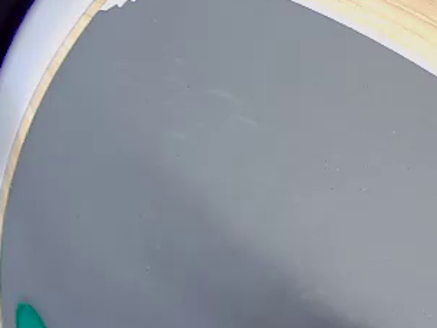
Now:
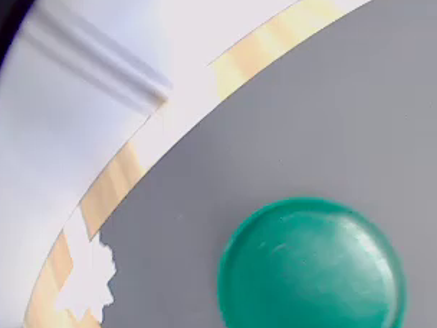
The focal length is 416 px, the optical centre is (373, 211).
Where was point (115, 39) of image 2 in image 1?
out of view
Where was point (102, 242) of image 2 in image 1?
out of view
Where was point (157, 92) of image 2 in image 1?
out of view
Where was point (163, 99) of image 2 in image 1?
out of view
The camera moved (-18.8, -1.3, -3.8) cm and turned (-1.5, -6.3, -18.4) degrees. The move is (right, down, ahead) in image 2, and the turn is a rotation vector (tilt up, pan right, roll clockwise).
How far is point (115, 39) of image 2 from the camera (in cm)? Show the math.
In image 1: out of view, so can't triangulate
Depth ≈ 12.0 cm
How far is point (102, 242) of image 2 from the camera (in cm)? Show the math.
In image 1: out of view, so can't triangulate
Depth ≈ 18.9 cm
